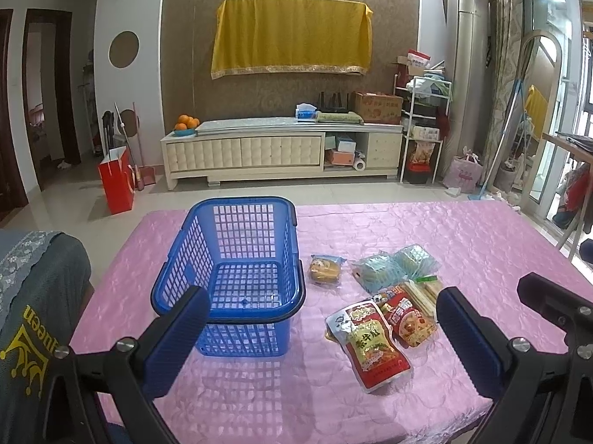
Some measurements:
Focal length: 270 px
Q1. Which way, leftward or rightward in the camera's view, must the cracker pack be slid to knock into the small bun packet at pixel (326, 269)?
A1. leftward

Q2. When a scanner sweeps this picture from top to bottom, does it reach the big red pouch at pixel (372, 345) later than the small bun packet at pixel (326, 269)?
A2. yes

Q3. Knock the small bun packet at pixel (326, 269) into the cracker pack: which way does the cracker pack go on camera, left or right?
A3. right

